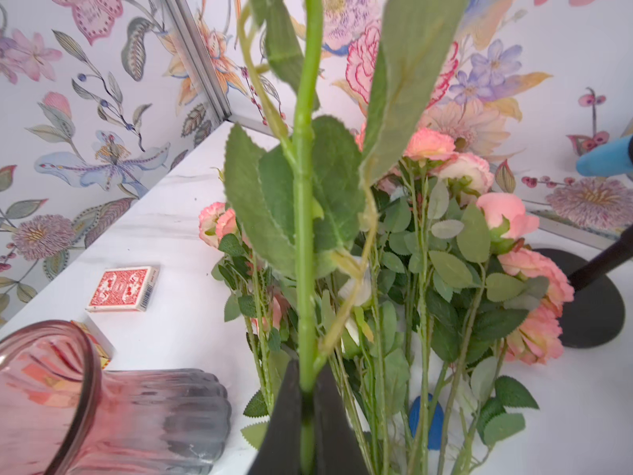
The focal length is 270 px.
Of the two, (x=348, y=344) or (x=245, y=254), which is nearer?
(x=348, y=344)

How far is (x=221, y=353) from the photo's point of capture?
0.355 m

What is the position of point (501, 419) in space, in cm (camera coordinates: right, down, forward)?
(15.9, 14.6, 24.4)

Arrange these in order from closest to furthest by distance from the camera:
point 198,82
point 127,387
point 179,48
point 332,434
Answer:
point 332,434, point 127,387, point 179,48, point 198,82

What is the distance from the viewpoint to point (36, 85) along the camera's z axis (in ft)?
1.288

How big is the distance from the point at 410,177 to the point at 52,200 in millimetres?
626

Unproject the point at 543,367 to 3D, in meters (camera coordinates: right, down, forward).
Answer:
(0.243, 0.130, 0.304)

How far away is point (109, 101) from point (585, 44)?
2.278ft

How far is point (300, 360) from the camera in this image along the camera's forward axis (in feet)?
0.275

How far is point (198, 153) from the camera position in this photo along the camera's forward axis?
1.911 ft

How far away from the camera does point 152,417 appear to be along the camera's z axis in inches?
8.08

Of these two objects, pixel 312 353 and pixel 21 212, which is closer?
pixel 312 353

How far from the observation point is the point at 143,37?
480 mm

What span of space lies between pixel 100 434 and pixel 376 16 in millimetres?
468

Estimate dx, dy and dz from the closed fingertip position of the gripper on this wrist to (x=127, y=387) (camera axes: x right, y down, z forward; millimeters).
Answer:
(-136, 57, 97)

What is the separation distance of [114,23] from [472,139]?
624 millimetres

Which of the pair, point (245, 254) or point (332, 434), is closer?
point (332, 434)

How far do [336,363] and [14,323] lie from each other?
542mm

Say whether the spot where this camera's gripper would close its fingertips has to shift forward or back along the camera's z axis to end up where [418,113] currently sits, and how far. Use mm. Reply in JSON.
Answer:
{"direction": "back", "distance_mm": 24}

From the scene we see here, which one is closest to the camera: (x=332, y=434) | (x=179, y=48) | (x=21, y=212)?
(x=332, y=434)

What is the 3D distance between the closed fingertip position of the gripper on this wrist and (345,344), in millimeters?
221

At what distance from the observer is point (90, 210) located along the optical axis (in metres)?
0.528

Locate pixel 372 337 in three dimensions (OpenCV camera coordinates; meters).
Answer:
(0.059, 0.100, 0.292)

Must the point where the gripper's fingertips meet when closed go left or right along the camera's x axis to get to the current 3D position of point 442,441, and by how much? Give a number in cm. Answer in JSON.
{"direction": "right", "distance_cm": 11.7}

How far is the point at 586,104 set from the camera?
0.974 ft

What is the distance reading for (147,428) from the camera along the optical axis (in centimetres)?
19.9

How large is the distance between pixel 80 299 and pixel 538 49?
701 mm
